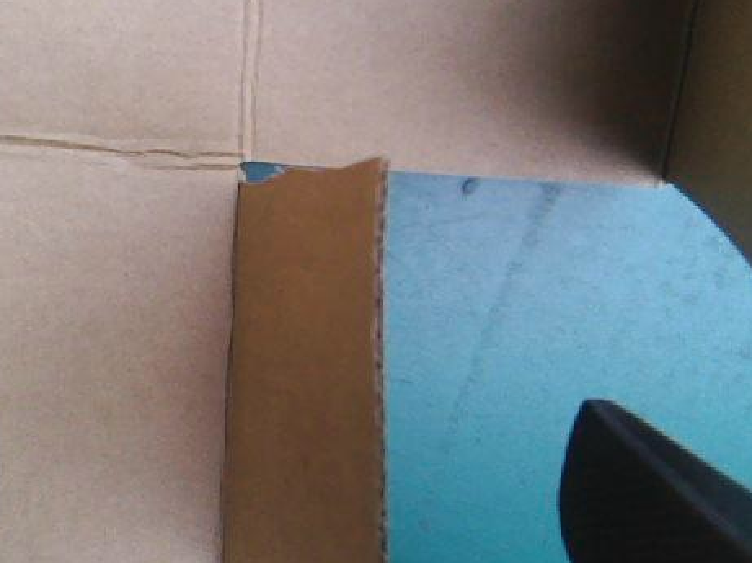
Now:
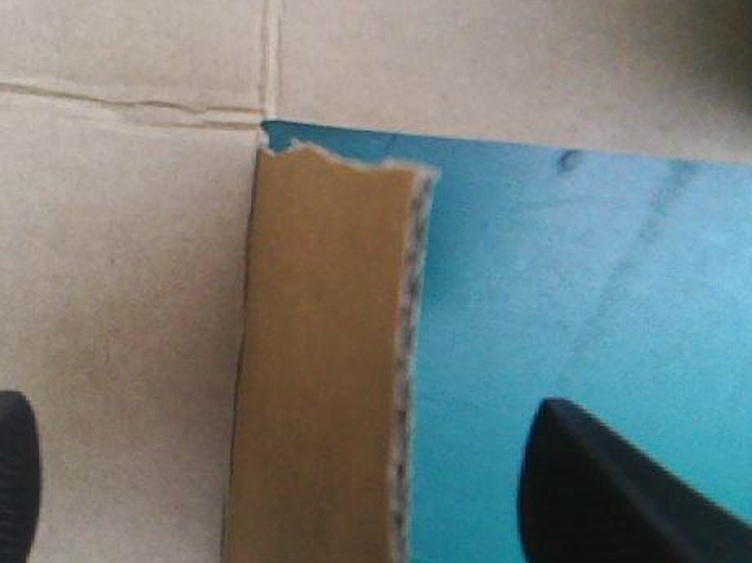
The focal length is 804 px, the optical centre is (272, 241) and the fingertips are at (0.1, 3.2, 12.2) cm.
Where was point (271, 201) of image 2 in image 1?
[252, 217]
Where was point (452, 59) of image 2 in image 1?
[380, 113]
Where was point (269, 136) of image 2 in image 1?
[247, 173]
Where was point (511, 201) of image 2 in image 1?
[429, 219]
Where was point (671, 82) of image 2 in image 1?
[535, 126]
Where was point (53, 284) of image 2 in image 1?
[78, 296]
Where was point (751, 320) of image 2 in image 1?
[610, 304]
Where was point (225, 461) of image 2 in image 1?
[221, 432]
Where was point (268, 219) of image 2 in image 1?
[250, 232]
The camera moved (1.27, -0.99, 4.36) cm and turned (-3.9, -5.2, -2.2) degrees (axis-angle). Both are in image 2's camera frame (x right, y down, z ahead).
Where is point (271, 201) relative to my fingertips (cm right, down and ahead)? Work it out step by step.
Match in image 1: (252, 217)
Lens distortion: small
Without the rotation = (252, 217) rotated by (3.9, 5.2, 2.2) degrees = (327, 163)
Parallax in x = 327 - 271 = 56 px
Pixels from centre = 327 - 272 = 55 px
Depth = (focal length * move right - pixels from centre * move ahead) / parallax = (804 * 1.27 - 55 * 4.36) / 56 = (1021.08 - 239.8) / 56 = 781.28 / 56 = 14.0 cm
Right of the camera = (x - centre x) * depth / focal length = (271 - 272) * 14.0 / 804 = 0.0 cm
Down from the camera = (y - centre y) * depth / focal length = (201 - 241) * 14.0 / 804 = -0.7 cm
Offset = (right, down, depth) - fingertips = (0.0, -0.7, 14.0) - (0.1, 3.2, 12.2) = (-0.1, -3.9, 1.8) cm
Would closing now pinch that exact spot? no
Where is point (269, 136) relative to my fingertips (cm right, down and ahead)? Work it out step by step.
Match in image 1: (247, 173)
Lens distortion: small
Without the rotation = (247, 173) rotated by (3.9, 5.2, 2.2) degrees = (324, 118)
Parallax in x = 324 - 269 = 55 px
Pixels from centre = 324 - 272 = 52 px
Depth = (focal length * move right - pixels from centre * move ahead) / parallax = (804 * 1.27 - 52 * 4.36) / 55 = (1021.08 - 226.72) / 55 = 794.36 / 55 = 14.4 cm
Right of the camera = (x - centre x) * depth / focal length = (269 - 272) * 14.4 / 804 = -0.1 cm
Down from the camera = (y - centre y) * depth / focal length = (136 - 241) * 14.4 / 804 = -1.9 cm
Offset = (right, down, depth) - fingertips = (-0.1, -1.9, 14.4) - (0.1, 3.2, 12.2) = (-0.2, -5.1, 2.2) cm
Would closing now pinch that exact spot? no
